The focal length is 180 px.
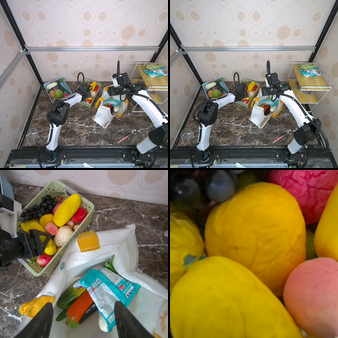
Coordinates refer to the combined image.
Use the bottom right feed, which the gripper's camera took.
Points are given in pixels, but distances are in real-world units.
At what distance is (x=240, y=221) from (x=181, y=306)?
0.156 feet

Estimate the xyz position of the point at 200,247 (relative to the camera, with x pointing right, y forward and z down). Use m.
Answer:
(-0.030, 0.105, -0.004)

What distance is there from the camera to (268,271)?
97 mm

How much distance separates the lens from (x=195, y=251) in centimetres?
10.3

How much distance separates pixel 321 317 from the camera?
8.2cm

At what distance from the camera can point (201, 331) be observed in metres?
0.07

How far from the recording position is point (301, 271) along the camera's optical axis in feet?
0.30

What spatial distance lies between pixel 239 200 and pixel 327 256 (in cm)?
5.7

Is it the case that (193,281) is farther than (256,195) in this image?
No

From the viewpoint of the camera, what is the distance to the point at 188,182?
92mm

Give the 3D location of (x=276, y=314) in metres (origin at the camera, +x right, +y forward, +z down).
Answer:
(0.009, 0.072, 0.022)

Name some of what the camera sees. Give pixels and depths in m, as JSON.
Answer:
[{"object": "yellow fruit", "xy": [240, 323], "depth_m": 0.067}, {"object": "peach", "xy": [323, 298], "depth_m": 0.082}, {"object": "orange fruit", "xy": [255, 232], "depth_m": 0.096}]

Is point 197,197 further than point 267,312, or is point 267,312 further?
point 197,197

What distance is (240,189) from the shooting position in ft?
0.36

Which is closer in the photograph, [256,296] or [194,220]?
[256,296]

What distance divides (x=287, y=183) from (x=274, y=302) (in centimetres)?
8.2

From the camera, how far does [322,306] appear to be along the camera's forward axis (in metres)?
0.08

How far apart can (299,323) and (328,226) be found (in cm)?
5.0
